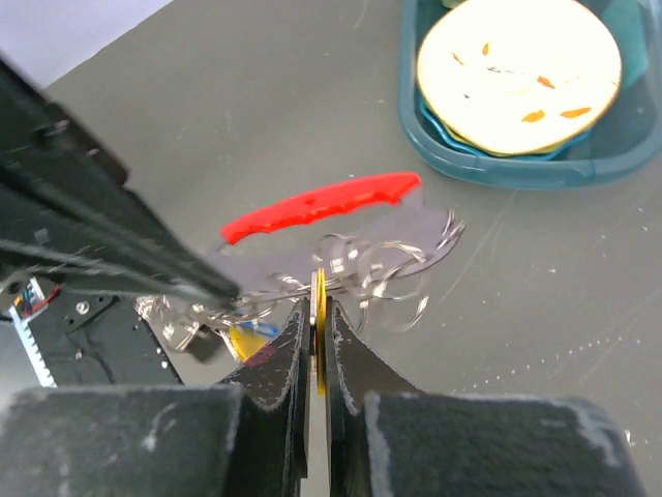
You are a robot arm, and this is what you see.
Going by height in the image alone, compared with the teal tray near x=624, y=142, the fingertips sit lower.
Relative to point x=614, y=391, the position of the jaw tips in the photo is higher.
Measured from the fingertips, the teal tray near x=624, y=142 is 39 cm away.
